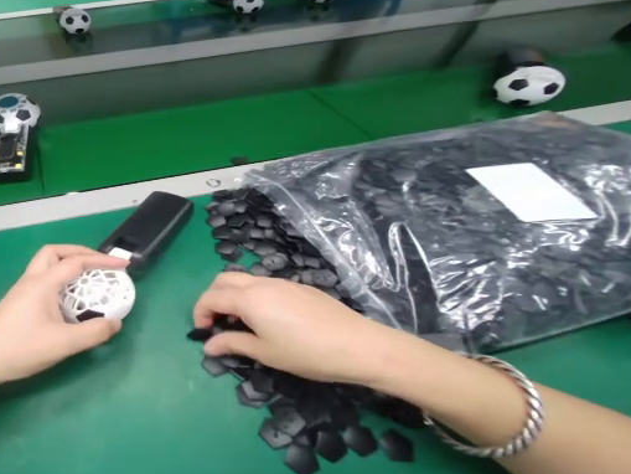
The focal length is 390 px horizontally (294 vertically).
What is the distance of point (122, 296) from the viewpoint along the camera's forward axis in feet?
0.877

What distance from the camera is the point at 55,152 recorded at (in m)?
0.402

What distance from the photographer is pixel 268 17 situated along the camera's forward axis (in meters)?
0.823

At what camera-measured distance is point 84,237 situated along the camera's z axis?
1.069 ft

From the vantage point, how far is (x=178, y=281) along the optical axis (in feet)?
1.085

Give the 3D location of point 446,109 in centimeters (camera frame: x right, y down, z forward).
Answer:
(17.3, -24.0, 64.5)

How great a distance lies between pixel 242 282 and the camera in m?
0.290

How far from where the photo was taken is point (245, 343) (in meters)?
0.283

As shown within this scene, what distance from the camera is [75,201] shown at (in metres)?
0.357

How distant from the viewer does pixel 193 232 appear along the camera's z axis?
1.202 ft
